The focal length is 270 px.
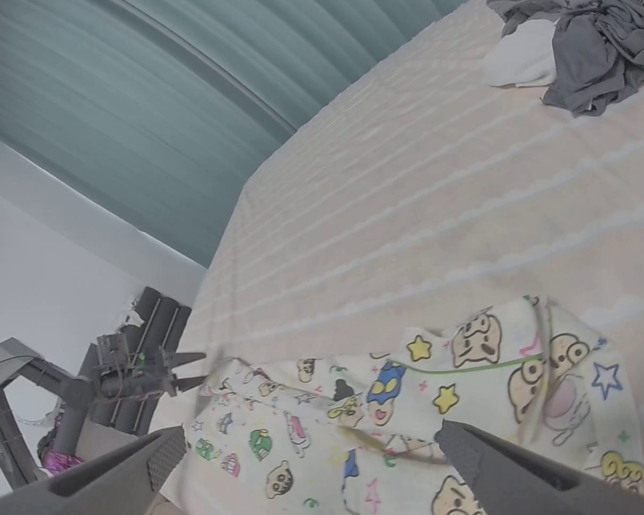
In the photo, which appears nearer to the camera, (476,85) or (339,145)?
(476,85)

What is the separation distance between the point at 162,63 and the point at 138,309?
1.831 meters

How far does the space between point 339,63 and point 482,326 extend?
149.9 centimetres

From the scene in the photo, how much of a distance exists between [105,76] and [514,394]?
7.179 feet

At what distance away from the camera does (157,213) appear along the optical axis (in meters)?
2.097

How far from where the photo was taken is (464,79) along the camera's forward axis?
18.76 inches

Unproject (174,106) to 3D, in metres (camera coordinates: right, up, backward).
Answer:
(-0.875, 0.940, -1.446)

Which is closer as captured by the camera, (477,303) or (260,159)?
(477,303)

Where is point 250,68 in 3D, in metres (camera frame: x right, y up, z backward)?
(-0.360, 1.011, -1.295)

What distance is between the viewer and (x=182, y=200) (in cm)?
199.9

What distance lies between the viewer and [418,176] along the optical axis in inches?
16.45

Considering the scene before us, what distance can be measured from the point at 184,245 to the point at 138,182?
0.724 m

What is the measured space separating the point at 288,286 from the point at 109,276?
226.3 cm

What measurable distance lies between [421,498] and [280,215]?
729 mm

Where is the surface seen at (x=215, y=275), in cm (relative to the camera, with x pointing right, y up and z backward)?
(-39.2, -6.0, -97.0)

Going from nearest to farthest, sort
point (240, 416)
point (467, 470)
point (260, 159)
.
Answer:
point (467, 470) → point (240, 416) → point (260, 159)

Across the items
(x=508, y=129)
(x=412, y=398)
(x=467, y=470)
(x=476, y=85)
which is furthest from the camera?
(x=476, y=85)

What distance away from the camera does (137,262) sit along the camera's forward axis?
6.962ft

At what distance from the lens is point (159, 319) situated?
6.861 ft

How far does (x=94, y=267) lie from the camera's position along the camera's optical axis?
6.185 feet

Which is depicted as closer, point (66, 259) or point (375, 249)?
point (375, 249)

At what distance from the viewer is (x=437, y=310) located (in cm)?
26.8

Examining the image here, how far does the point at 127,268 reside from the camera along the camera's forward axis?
2.043 meters
